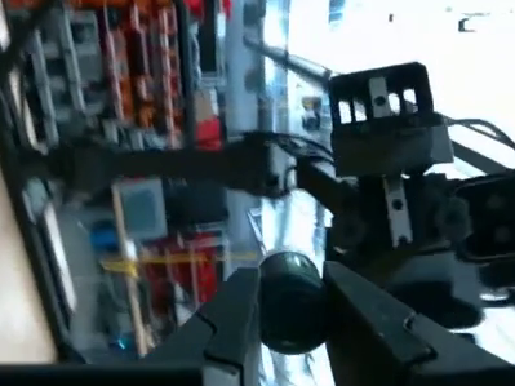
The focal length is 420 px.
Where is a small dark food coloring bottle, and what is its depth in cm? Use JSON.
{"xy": [289, 300], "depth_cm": 9.3}
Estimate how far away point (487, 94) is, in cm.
277.9
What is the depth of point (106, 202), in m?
2.505
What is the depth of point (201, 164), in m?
0.595
